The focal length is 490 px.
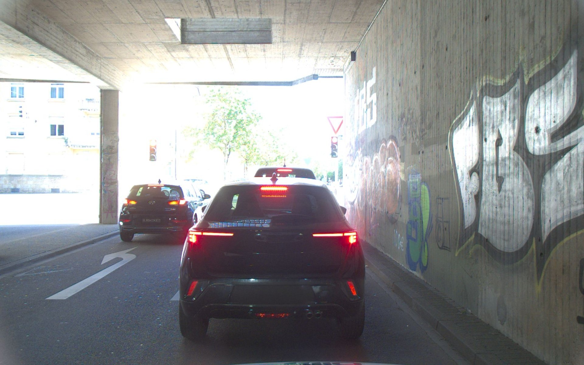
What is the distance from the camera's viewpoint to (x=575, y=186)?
369cm

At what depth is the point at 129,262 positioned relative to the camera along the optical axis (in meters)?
8.97

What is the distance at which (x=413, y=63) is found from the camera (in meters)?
7.97

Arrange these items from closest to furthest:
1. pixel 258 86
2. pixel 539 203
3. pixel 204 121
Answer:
pixel 539 203 → pixel 258 86 → pixel 204 121

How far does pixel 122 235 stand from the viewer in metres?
11.8

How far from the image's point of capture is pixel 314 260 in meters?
4.26

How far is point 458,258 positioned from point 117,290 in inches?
179

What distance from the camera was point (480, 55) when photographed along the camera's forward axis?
17.6ft

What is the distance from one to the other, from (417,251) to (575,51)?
4.54 m

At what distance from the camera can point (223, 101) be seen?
5520 centimetres

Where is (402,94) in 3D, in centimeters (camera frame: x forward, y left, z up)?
(867, -187, 144)

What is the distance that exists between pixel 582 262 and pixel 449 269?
9.16 ft

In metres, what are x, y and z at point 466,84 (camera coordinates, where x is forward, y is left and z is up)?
(5.78, -2.00, 1.07)

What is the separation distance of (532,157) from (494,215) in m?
0.88

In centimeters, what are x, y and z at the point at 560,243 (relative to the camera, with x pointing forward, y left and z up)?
(387, -208, -48)

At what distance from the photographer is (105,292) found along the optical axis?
6.64 metres

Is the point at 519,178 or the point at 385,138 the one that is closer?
the point at 519,178

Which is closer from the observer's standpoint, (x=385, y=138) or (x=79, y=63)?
(x=385, y=138)

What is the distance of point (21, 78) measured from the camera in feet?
55.1

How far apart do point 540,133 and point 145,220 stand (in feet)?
30.3

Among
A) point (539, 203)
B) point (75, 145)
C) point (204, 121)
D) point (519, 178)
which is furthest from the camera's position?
point (204, 121)

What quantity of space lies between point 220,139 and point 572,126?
50.9 meters
